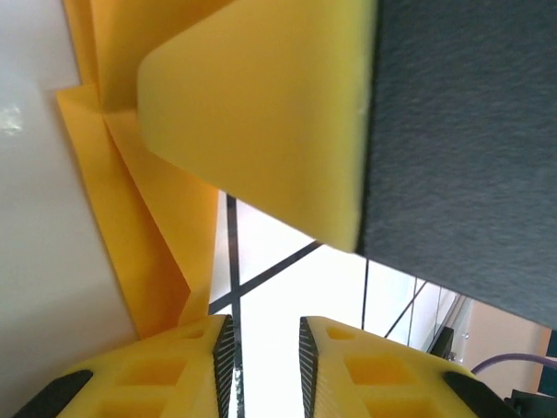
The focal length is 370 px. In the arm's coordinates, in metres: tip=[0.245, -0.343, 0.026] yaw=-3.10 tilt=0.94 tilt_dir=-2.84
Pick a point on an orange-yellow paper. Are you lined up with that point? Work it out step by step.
Orange-yellow paper: pixel (121, 17)
Where the gripper would land if it went straight down: (218, 310)
Error right in the image ≈ -0.024 m
Error up in the image ≈ 0.072 m
Image right, in the arm's axes = (cos(yaw), sin(yaw)) = (cos(-3.10), sin(-3.10)) = (-0.999, -0.042)
Image up, in the arm's axes = (-sin(yaw), cos(yaw)) = (0.042, -0.999)
Move = error right * image right + error up * image up = -0.024 * (-0.999, -0.042) + 0.072 * (0.042, -0.999) = (0.027, -0.071) m
Target = tip + move = (0.245, -0.343) + (0.027, -0.071) = (0.272, -0.414) m
Distance to move = sqrt(0.027^2 + (-0.071)^2) = 0.076 m
Lined up (within 0.02 m)? 0.076 >= 0.02, so no
